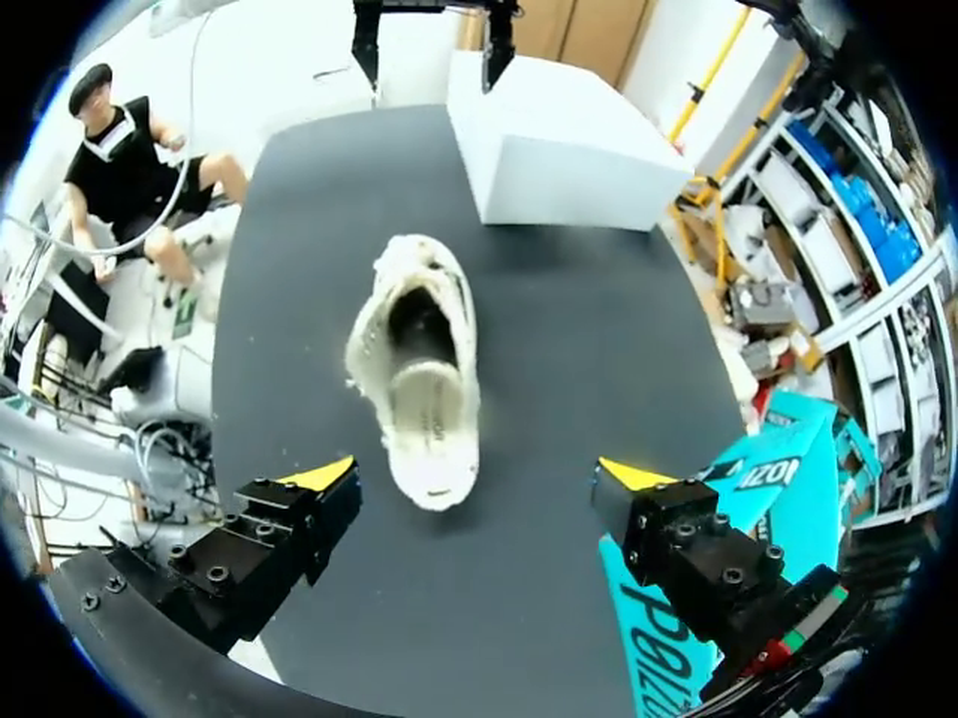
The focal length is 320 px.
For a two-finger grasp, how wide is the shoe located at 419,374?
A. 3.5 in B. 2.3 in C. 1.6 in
A.
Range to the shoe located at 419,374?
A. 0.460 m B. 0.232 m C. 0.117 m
B.
